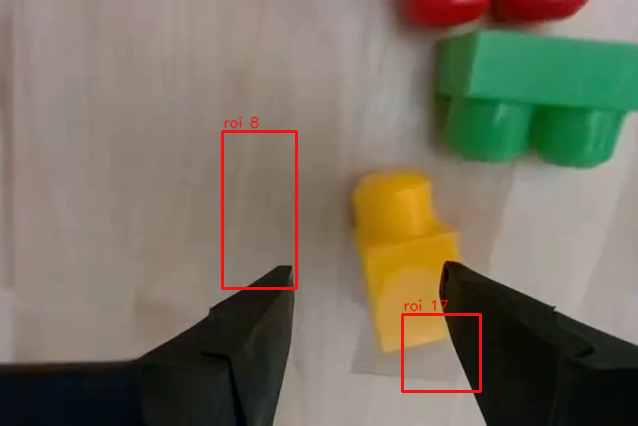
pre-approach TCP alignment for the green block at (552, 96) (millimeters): right 60; up 48
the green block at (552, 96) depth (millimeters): 122
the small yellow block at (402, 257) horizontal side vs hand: right
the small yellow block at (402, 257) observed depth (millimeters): 132
